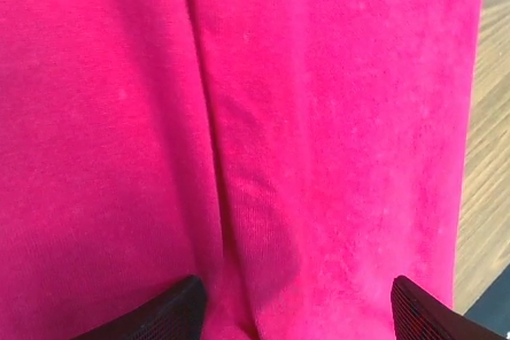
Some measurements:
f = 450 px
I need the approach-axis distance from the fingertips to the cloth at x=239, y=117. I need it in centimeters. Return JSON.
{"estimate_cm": 2.4}

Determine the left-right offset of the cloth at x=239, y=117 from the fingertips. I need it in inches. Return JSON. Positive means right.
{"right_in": -0.6}

